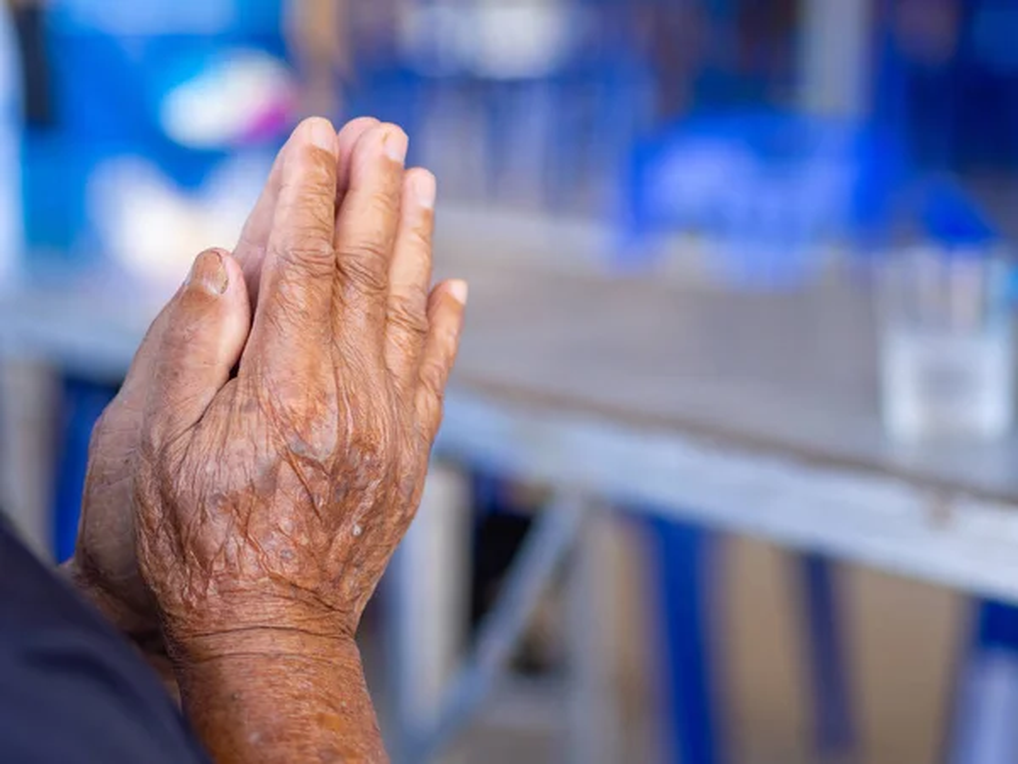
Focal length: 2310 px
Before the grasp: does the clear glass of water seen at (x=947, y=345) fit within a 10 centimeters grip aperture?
yes
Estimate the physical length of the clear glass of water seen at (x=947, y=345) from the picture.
10.5 centimeters
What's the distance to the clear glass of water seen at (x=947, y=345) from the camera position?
128.3 centimeters
